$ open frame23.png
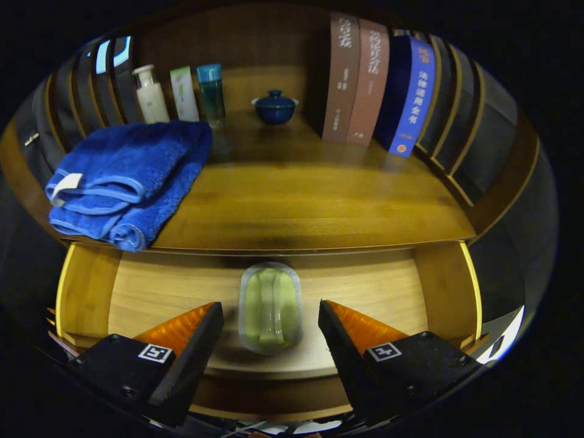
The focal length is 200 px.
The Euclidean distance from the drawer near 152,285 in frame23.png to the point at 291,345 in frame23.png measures 21cm.
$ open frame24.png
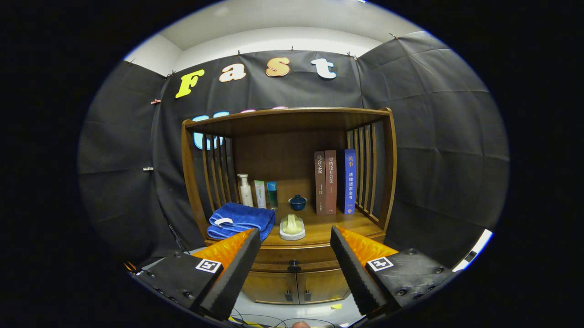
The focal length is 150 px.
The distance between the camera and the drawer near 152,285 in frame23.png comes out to 22cm.
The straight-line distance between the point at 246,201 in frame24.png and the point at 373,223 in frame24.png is 49cm.
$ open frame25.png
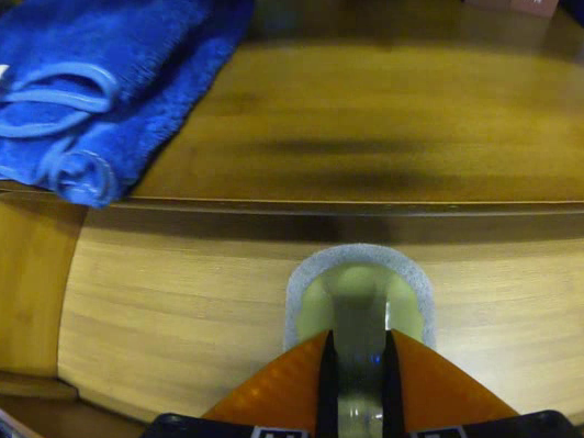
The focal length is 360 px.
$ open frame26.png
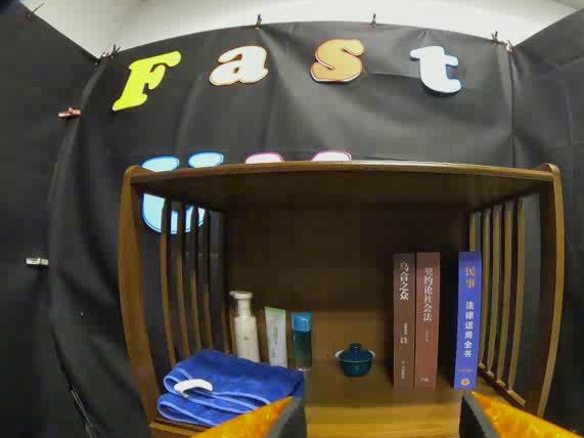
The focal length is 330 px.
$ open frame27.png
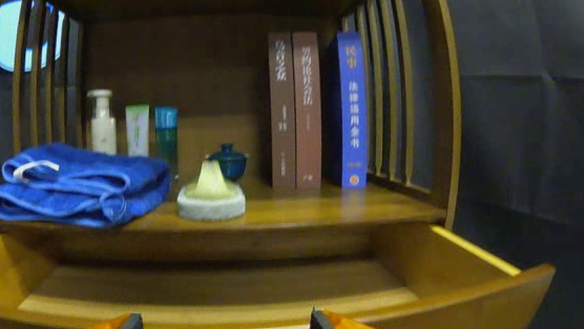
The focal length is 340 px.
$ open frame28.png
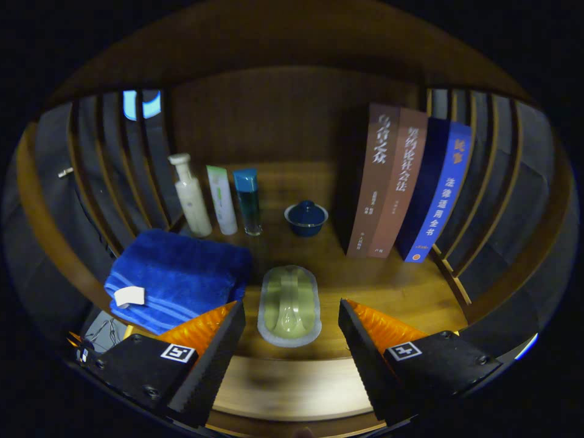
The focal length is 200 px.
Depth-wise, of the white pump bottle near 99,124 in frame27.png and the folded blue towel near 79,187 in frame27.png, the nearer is the folded blue towel.
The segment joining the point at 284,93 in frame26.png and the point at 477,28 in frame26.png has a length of 103cm.
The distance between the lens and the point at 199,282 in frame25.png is 26cm.
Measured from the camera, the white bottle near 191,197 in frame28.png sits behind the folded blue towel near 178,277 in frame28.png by 11cm.
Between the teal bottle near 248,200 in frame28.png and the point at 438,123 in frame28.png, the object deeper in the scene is the teal bottle near 248,200 in frame28.png.
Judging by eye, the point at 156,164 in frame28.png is 33cm from the camera.
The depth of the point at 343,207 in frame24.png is 53cm.
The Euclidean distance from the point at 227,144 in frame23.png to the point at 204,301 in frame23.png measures 25cm.
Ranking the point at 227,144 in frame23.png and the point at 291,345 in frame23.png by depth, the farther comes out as the point at 227,144 in frame23.png.
